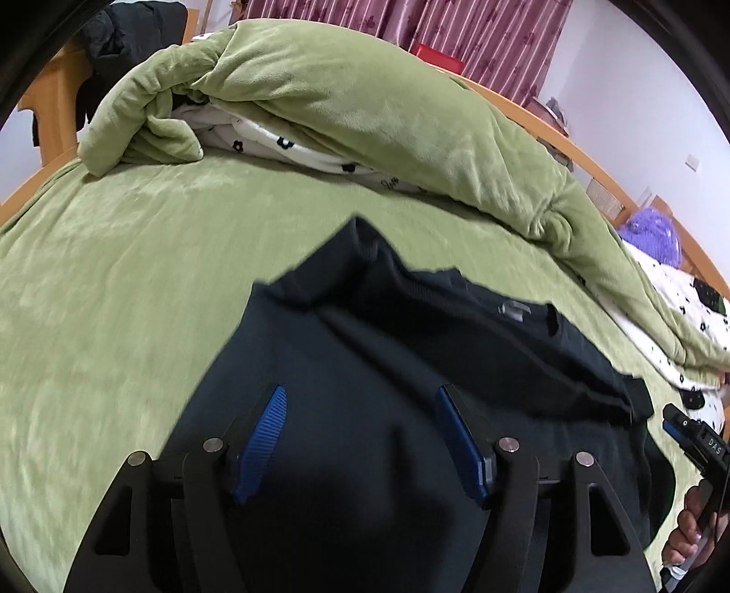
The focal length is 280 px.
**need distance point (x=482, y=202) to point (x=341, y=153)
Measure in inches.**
9.1 in

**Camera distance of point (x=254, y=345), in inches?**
6.7 in

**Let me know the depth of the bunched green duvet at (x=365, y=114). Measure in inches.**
11.8 in

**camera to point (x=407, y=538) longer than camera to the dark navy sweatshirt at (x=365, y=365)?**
no

